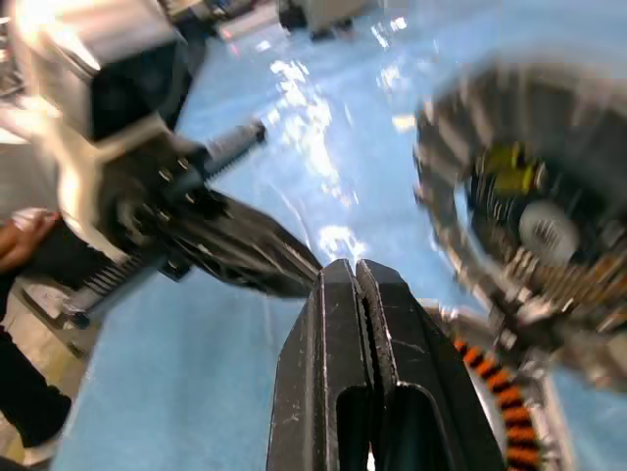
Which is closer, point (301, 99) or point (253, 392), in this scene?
point (253, 392)

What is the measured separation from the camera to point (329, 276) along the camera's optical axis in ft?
0.284

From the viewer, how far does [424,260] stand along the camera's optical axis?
0.666ft

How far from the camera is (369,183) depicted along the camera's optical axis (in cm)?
27.7

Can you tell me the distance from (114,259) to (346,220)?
0.144m

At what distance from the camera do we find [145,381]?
211 mm

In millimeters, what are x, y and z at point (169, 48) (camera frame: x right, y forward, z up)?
(-47, 130, 65)

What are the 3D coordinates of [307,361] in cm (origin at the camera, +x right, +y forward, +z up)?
(0.0, 6.4, -2.0)

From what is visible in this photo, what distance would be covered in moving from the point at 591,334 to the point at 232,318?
0.171 m

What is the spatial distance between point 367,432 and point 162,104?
0.463 feet

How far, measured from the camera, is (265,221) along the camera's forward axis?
14.5 cm

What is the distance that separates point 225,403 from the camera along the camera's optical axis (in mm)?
182

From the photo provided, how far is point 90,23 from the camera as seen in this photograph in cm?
11.2

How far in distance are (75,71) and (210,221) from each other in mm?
63

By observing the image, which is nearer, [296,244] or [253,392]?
[296,244]

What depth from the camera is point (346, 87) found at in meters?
0.424

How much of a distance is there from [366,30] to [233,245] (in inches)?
20.41

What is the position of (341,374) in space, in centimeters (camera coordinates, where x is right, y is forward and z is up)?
(0.5, 6.1, -2.1)

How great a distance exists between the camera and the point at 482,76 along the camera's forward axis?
8.7 cm

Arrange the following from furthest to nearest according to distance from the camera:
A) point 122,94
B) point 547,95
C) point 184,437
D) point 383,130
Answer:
point 383,130, point 184,437, point 122,94, point 547,95

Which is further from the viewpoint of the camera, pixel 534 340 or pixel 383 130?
pixel 383 130

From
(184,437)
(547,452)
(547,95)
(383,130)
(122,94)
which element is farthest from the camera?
(383,130)

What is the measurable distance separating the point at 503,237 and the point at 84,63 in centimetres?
13.2
